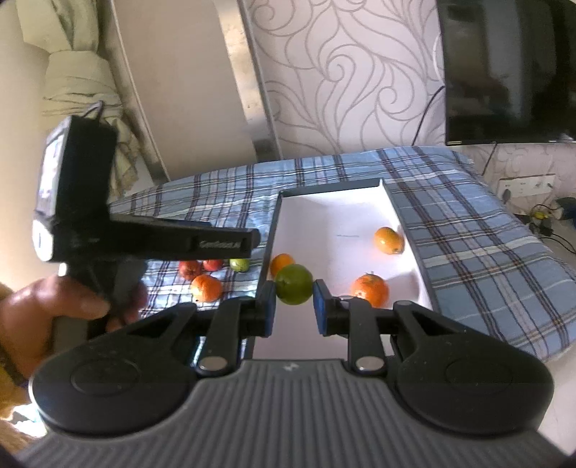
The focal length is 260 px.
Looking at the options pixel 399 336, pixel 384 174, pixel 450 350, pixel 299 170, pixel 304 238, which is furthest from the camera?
pixel 299 170

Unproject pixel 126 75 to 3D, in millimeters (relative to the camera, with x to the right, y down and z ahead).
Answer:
(-449, -392, 539)

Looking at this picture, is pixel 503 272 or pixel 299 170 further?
pixel 299 170

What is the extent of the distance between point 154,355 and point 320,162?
1.787 feet

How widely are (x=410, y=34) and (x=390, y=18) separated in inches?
2.61

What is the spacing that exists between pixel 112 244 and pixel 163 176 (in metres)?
0.676

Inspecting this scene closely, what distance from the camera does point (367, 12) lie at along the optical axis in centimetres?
48.9

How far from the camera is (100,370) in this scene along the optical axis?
4.3 cm

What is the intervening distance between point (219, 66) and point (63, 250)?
0.595m

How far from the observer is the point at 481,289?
24.1 cm

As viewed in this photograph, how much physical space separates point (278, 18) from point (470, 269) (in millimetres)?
651

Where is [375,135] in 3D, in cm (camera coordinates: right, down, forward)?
(22.8, -23.4, 68.5)

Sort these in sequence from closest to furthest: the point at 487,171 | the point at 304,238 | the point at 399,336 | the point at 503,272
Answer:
the point at 399,336 < the point at 503,272 < the point at 304,238 < the point at 487,171

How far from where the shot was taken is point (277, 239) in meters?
0.365

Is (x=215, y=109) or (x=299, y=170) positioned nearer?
(x=299, y=170)

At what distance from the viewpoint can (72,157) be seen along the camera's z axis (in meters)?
0.096

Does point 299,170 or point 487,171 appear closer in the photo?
point 299,170

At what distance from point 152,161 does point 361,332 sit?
78.1 centimetres

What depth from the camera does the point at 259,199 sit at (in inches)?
20.20

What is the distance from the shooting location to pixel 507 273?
24.4 centimetres

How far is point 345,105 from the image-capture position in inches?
25.34

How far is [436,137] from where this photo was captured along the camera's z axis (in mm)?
665

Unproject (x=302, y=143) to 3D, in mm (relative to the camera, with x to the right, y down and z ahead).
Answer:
(28, -213, 713)
